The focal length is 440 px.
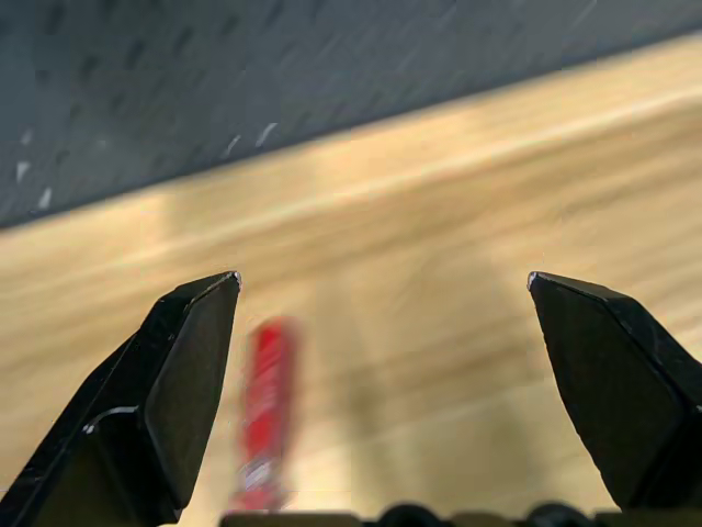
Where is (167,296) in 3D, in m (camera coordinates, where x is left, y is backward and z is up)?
(0.035, -0.081, -0.006)

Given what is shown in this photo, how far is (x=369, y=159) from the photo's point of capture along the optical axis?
0.281 meters

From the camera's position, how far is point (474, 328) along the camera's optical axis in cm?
21.6

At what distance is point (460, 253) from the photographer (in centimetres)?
23.8

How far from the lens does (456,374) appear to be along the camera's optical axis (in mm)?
205

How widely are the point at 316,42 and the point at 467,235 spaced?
0.132m

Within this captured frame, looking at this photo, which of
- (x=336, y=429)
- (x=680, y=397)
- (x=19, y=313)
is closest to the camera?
(x=680, y=397)

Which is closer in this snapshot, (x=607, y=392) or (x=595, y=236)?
(x=607, y=392)

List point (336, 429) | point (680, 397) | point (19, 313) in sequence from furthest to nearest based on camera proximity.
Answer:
point (19, 313), point (336, 429), point (680, 397)

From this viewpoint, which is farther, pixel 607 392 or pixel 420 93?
pixel 420 93

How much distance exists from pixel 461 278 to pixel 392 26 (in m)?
0.140

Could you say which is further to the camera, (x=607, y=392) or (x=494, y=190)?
(x=494, y=190)

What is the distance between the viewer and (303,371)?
0.215m

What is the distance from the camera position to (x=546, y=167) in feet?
0.854

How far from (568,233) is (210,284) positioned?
0.691 ft

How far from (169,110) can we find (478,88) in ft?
0.623

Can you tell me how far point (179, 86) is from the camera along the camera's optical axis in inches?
8.88

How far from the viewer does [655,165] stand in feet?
0.828

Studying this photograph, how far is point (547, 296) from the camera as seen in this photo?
0.328ft

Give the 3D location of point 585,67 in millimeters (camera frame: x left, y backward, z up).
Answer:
(-158, -288, 134)

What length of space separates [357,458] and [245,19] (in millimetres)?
213

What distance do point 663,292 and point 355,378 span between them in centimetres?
15.9

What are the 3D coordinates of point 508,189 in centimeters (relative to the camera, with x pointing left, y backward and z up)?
(-9.3, -25.6, 4.5)
